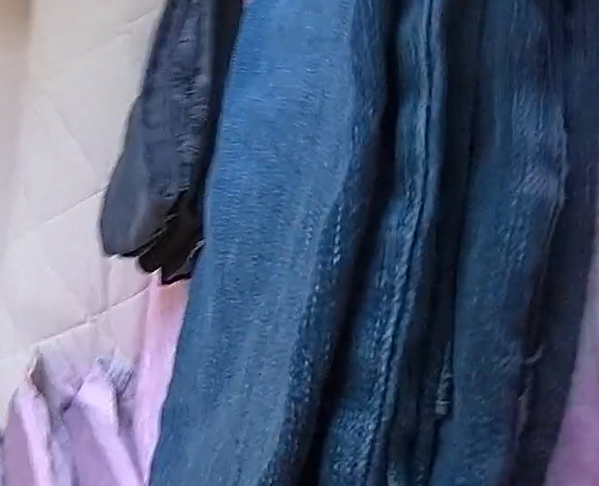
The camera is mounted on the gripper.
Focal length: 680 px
Q: Any idea how far point [78, 484] is from point [14, 285]? Answer in m.
A: 0.350
Q: Camera-to-point [56, 345] range? Answer in m.
A: 1.068
Q: Depth to point [106, 111], please. Answer in m.
A: 0.936
Q: Could you estimate how far point [78, 484] is from the camera? Answer in m.
A: 0.908
Q: What's the camera's distance to point [48, 365]? Answer in m.
A: 1.078
